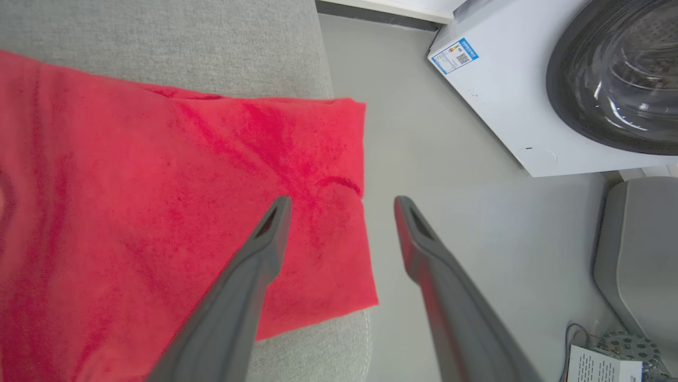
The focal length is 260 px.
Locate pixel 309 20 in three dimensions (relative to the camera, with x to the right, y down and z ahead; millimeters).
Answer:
(-22, -133, 204)

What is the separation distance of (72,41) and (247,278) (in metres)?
0.16

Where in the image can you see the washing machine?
(508, 106)

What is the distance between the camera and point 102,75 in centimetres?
13.3

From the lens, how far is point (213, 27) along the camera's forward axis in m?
0.16

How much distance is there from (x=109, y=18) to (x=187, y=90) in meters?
0.06

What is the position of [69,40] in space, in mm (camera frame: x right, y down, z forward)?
(-137, -76, 124)

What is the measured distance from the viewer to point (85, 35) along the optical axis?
5.04 inches

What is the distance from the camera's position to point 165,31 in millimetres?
149

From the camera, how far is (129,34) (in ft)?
0.46

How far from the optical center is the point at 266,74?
0.18 metres

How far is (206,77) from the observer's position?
159 millimetres

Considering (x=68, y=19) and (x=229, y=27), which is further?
(x=229, y=27)

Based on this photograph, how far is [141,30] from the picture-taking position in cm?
14.2

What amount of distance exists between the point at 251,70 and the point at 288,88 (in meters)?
0.03

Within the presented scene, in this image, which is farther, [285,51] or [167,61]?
[285,51]

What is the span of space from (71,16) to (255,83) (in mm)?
98
